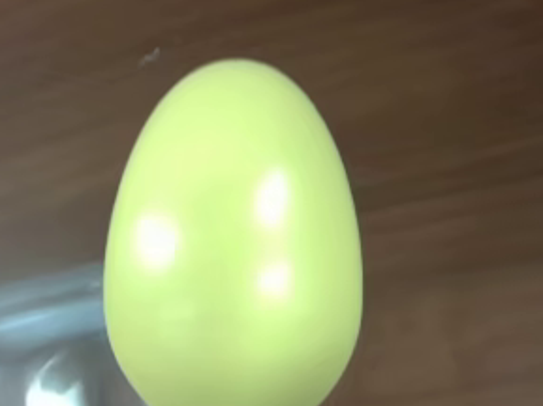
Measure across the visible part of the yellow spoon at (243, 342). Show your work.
Real size ≈ 3.7 cm
Endpoints: (111, 342), (354, 342)
Size in pixels = 354 − 111 = 243 px
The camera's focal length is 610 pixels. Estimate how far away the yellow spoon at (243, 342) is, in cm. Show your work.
Distance = focal length × real size ÷ size in pixels = 610 × 3.7 ÷ 243 = 9.3 cm
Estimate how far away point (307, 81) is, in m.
0.345
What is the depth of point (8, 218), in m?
0.383
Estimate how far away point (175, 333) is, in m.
0.088
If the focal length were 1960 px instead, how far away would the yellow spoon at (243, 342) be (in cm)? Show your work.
Distance = focal length × real size ÷ size in pixels = 1960 × 3.7 ÷ 243 = 29.8 cm
